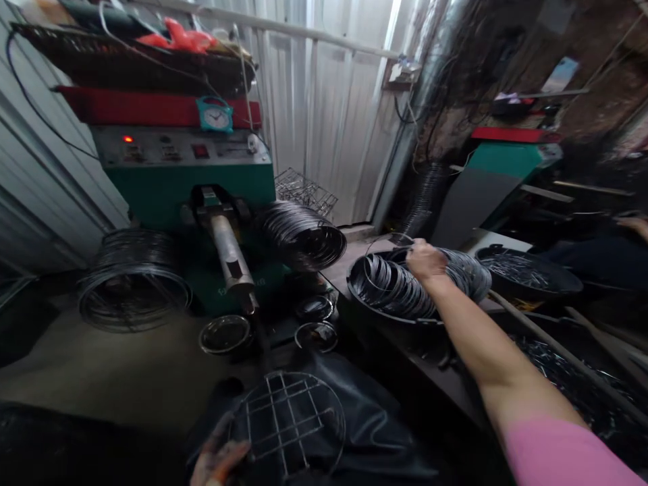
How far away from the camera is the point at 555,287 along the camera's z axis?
3.479 feet

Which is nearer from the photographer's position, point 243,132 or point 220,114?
point 220,114

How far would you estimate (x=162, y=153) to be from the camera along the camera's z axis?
18.72 inches

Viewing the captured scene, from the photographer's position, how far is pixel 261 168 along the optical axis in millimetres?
571

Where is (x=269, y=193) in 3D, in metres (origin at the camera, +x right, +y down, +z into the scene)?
(-0.156, -0.188, 0.618)

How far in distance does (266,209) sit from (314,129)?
809mm

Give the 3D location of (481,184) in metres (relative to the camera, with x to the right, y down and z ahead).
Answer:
(0.992, -0.485, 1.370)

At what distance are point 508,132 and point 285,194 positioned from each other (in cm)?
131.6

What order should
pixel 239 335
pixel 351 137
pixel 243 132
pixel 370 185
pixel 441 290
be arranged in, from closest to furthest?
pixel 441 290 → pixel 243 132 → pixel 239 335 → pixel 351 137 → pixel 370 185

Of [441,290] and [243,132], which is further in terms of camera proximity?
[243,132]

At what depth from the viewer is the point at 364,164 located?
142.5 cm

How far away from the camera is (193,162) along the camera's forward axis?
1.648 ft

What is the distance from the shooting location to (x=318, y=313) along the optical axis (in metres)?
1.089

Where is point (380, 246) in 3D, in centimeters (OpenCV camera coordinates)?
(28.8, 2.2, 108.6)

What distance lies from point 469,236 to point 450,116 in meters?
1.260

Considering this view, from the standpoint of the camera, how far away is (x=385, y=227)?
2003 mm

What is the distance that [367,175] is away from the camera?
1.518 meters

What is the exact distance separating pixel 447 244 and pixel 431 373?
4.575ft

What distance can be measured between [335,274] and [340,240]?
0.296 m

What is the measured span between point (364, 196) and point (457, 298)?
1.411 meters

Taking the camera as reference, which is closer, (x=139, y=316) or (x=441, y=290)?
(x=441, y=290)

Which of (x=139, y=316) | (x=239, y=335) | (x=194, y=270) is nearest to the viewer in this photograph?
(x=139, y=316)

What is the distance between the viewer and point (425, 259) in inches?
15.50
